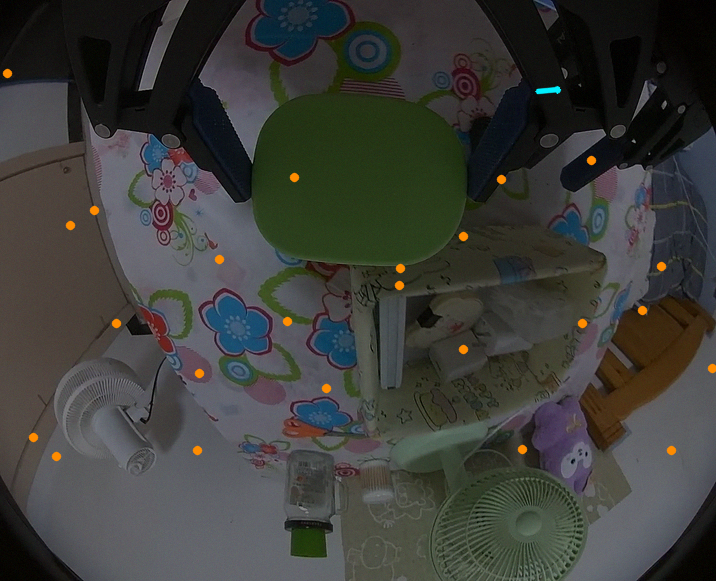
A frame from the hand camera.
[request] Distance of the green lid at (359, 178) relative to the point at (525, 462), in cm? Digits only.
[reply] 61.6
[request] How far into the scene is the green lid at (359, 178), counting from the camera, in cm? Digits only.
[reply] 10.5
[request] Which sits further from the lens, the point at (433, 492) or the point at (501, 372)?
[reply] point at (433, 492)
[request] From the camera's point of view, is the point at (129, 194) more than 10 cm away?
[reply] Yes
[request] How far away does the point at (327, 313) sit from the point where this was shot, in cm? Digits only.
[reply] 26.0
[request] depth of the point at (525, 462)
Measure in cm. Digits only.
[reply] 39.1
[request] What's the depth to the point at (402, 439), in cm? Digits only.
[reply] 37.7
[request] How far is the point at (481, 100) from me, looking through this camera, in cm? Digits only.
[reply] 18.2
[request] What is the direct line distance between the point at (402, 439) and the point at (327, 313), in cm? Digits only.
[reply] 27.0
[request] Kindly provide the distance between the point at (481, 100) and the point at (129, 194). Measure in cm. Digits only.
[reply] 33.0
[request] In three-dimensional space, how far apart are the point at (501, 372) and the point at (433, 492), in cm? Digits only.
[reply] 34.6
